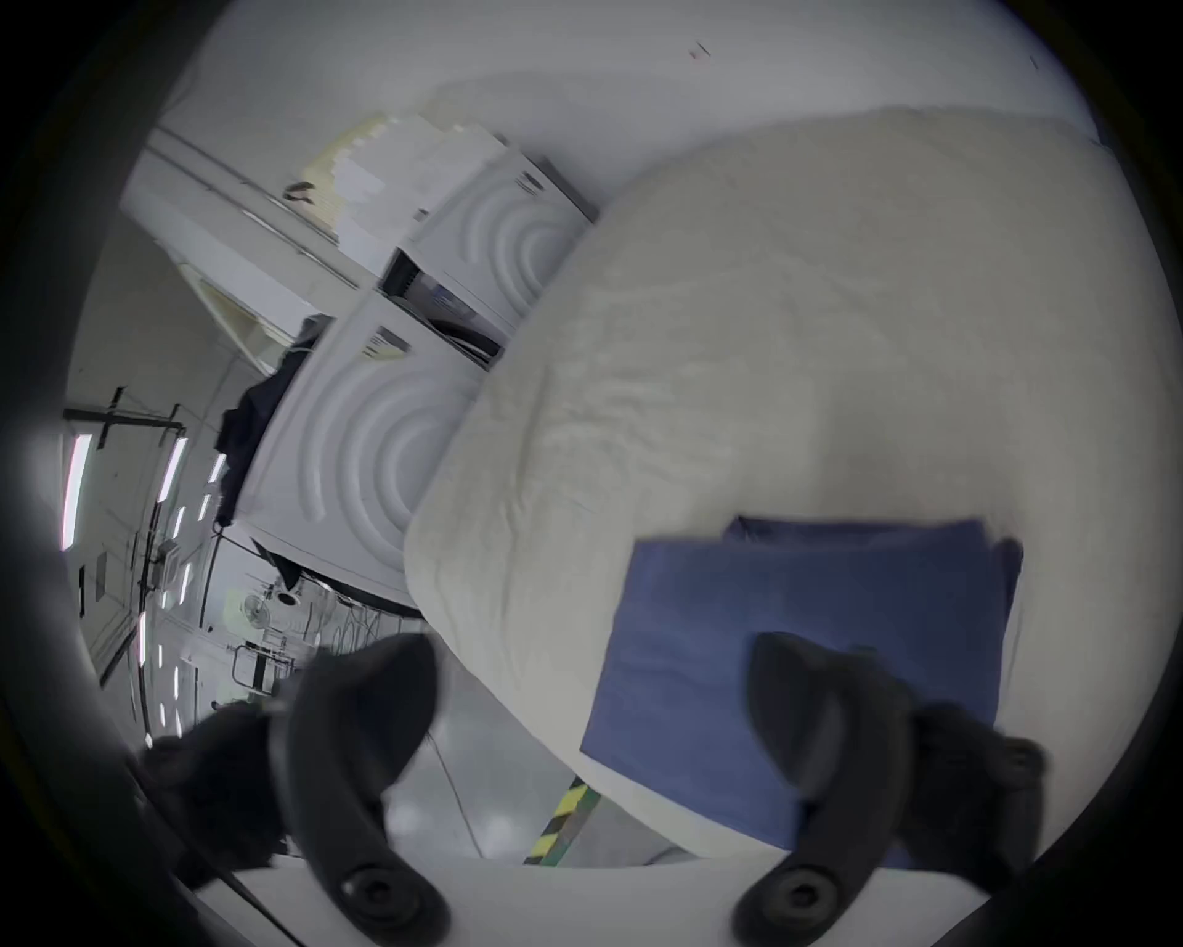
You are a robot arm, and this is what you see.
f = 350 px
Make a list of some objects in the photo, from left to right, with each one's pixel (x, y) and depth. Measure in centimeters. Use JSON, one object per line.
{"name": "white washing machine", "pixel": [337, 476], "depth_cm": 53.7}
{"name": "white washing machine", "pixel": [495, 243], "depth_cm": 72.8}

